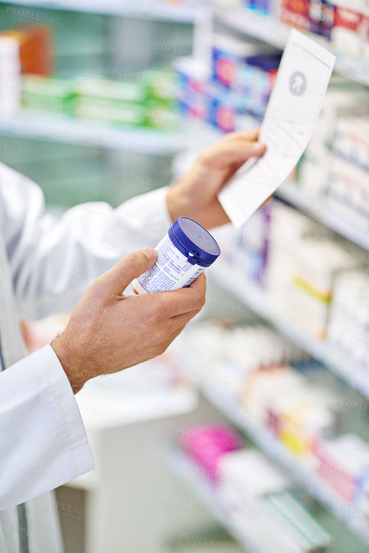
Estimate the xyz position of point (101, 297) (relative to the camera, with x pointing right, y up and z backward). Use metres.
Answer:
(-0.13, -0.03, -0.91)

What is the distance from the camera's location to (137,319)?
3.01ft

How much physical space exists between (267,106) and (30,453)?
840 millimetres

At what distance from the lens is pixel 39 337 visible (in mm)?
2643

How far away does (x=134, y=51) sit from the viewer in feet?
9.07

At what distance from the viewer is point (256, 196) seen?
1.10m

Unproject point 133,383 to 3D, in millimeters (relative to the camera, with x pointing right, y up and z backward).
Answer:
(-231, -481, -2531)

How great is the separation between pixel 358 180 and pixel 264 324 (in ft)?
3.08

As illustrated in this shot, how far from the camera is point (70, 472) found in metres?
0.96

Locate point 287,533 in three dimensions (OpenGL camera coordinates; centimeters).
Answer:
(34, -85, -186)

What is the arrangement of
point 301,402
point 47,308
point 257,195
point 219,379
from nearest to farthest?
point 257,195 → point 47,308 → point 301,402 → point 219,379

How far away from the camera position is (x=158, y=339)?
0.95 m

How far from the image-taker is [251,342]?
2080 mm

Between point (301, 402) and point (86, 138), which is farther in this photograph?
point (86, 138)

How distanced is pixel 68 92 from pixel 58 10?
0.61 m

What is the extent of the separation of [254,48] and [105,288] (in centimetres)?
128

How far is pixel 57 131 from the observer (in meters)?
2.40

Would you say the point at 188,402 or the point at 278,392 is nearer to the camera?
the point at 278,392

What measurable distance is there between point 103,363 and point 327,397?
44.2 inches

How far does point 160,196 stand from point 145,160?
155 centimetres

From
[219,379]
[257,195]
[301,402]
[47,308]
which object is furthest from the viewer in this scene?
[219,379]

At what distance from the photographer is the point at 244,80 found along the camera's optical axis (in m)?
1.77

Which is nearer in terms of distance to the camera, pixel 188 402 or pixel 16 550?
pixel 16 550
